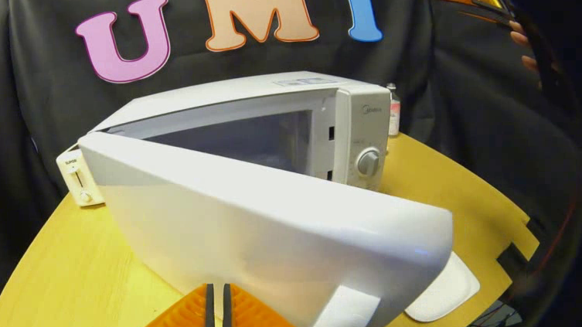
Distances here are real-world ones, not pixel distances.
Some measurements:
Next, the distance between the spot at (x=230, y=321) and the spot at (x=414, y=95). Round it. Don't use digits. Answer: One hundred nine centimetres.
Work out how far the spot at (x=280, y=192) is from the camera's viewpoint. Round it. Don't use digits. Answer: Twelve centimetres.
Please tell me the depth of the spot at (x=414, y=95) as seen from the camera. Round it. Don't use digits. Answer: Ninety-three centimetres.
Compared to the spot at (x=143, y=294), how much farther from the lens is the spot at (x=148, y=272)? Round it. Don't use digits. Answer: Four centimetres.
farther from camera: the spot at (x=230, y=321) than the spot at (x=298, y=23)? Answer: No.
Say the depth of the spot at (x=66, y=118). Round it. Don't use digits. Answer: Fifty-four centimetres.
